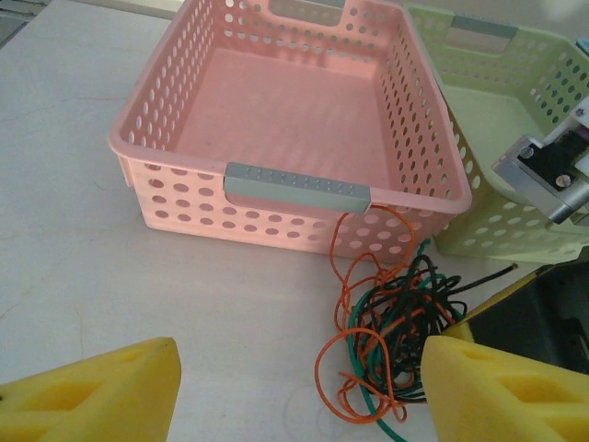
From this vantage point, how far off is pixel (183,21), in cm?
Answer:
28.9 cm
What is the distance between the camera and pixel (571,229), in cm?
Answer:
24.5 cm
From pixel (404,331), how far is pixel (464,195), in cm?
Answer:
8.7 cm
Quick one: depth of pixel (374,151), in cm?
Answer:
34.9 cm
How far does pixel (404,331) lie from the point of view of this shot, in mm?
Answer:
208 mm
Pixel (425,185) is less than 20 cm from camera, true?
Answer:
no
